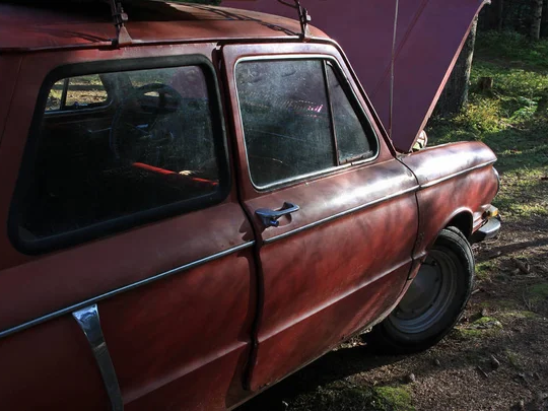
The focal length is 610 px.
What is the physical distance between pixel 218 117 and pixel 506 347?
2.51 metres

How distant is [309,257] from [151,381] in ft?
2.83

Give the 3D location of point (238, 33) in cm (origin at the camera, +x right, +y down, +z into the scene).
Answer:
(-15, -72, 254)

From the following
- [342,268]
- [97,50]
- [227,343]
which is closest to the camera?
[97,50]

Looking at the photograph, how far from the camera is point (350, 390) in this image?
3330 millimetres

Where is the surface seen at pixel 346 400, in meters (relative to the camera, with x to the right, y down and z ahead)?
(0.39, 1.04, 3.24)

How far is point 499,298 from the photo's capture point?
14.5ft

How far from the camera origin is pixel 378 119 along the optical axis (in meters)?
3.18

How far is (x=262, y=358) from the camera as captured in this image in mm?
2574

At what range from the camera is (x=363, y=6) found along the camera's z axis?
4.48 meters

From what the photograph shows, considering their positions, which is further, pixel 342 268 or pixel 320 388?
pixel 320 388

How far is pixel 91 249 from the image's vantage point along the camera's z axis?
1961mm

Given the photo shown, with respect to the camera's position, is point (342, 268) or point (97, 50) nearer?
point (97, 50)

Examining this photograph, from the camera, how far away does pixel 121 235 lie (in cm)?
205

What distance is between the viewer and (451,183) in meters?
3.56

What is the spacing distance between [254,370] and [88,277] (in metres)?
0.95

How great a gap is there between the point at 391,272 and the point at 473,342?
1050mm

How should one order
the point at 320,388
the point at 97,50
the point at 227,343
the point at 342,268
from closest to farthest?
the point at 97,50
the point at 227,343
the point at 342,268
the point at 320,388

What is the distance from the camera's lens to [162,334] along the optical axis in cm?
212

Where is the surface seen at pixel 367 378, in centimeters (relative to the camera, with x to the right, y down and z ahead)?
(54, 99, 349)

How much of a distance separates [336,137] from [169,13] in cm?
98

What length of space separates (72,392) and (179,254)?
57cm

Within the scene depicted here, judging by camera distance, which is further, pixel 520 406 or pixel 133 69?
pixel 520 406
